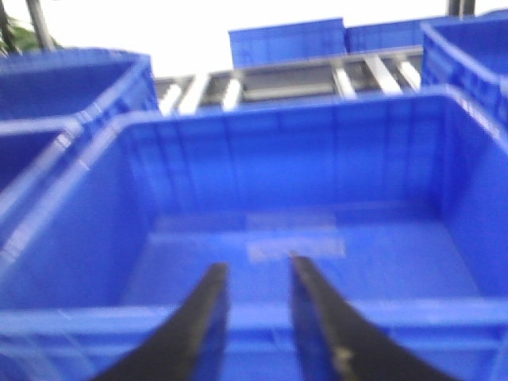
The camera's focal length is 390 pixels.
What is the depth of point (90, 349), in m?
0.262
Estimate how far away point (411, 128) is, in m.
0.496
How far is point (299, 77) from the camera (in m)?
1.159
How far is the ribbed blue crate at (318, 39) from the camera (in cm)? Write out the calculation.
Actual size ≈ 43.1 cm
Opposite edges: (231, 49), (343, 36)
Size in pixels = sqrt((343 - 231)^2 + (49 - 36)^2) = 113 px
Depth = focal length * actual size / size in pixels = 390 * 43.1 / 113 = 148.8 cm
